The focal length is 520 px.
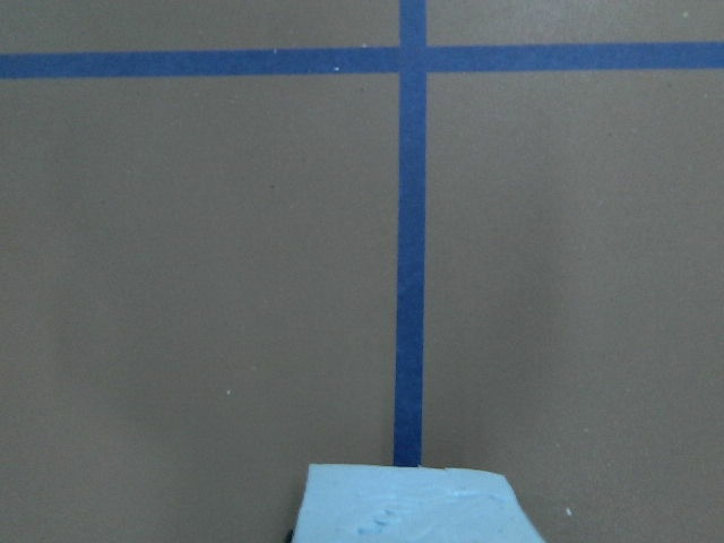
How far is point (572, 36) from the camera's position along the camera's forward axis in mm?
191

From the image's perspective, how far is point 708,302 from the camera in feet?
0.608

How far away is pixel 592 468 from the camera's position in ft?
0.606

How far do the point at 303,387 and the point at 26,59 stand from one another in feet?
0.544

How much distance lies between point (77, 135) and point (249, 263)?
0.083 meters

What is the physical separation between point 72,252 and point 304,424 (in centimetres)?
10.9

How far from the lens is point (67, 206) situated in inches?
7.79

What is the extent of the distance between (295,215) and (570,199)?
3.95 inches

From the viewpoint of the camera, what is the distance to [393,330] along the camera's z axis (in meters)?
0.190

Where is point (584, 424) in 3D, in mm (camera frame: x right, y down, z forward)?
(79, 55, 186)

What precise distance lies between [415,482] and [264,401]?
0.207ft

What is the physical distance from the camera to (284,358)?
192mm

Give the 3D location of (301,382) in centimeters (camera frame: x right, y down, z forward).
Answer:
(-2.2, 4.1, 19.1)

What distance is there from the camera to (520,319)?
18.8 centimetres

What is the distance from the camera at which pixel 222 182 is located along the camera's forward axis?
195mm

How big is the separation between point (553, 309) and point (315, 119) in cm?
11.2

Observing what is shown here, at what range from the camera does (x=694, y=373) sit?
0.605ft

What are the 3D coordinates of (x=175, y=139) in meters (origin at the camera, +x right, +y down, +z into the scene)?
(-0.070, -0.049, 0.197)
